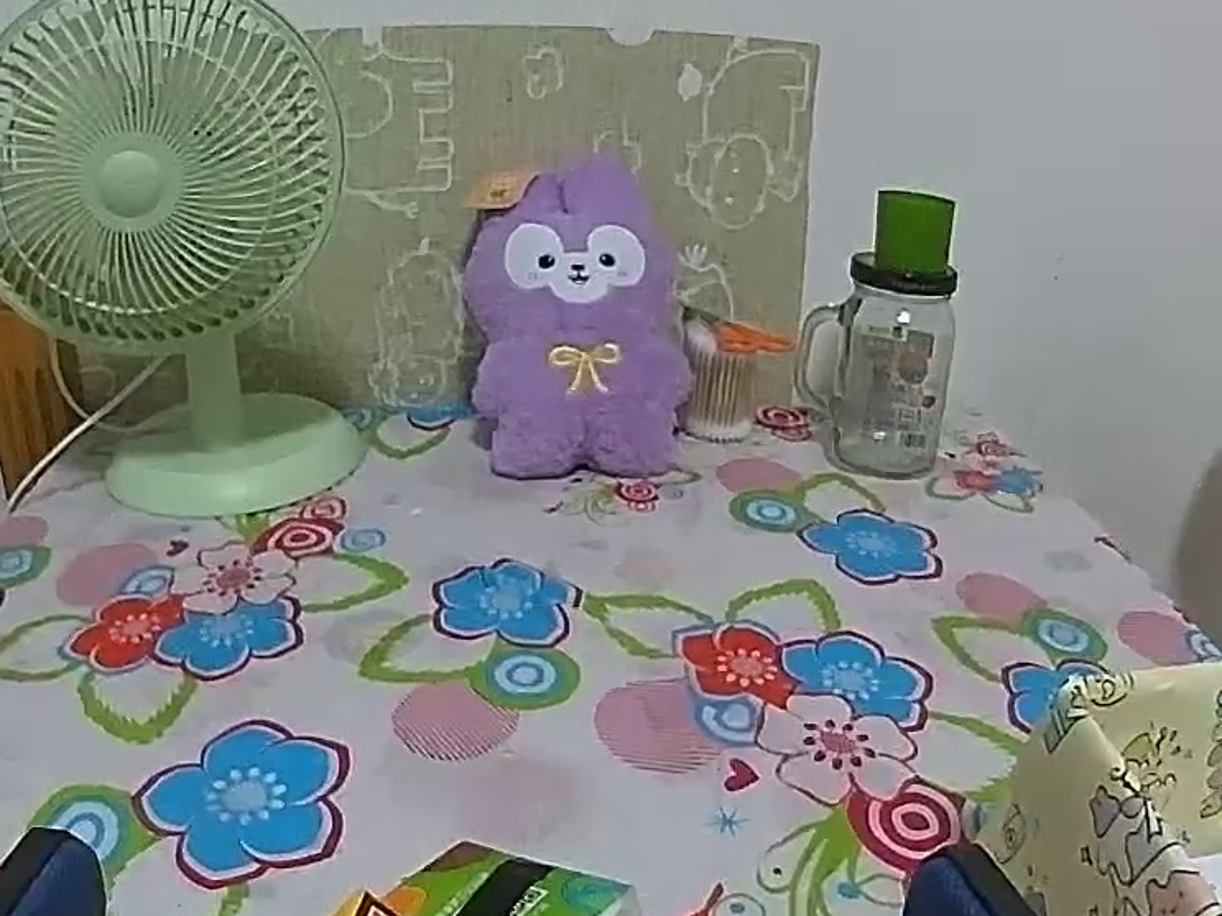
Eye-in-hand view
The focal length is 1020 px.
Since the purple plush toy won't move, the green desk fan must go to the right in the image to meet it.
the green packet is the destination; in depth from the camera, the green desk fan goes closer
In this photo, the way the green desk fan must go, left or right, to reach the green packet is right.
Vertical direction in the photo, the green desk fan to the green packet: down.
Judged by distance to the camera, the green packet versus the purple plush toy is closer.
